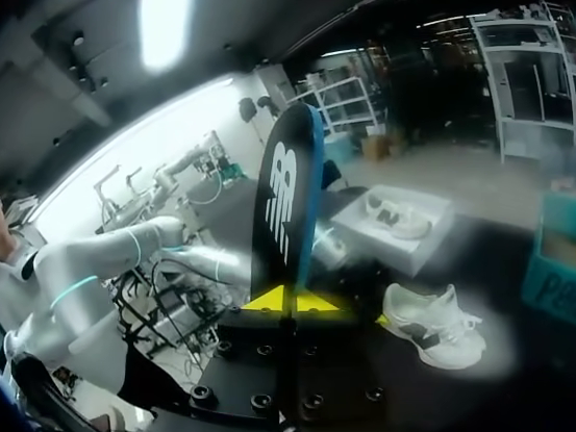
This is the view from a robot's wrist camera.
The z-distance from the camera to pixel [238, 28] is 292cm.
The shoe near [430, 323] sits 34cm from the camera.
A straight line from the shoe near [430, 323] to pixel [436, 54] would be 490cm long.
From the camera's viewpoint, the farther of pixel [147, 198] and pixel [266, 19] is pixel [266, 19].
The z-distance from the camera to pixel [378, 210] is 77cm.
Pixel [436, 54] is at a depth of 269cm.
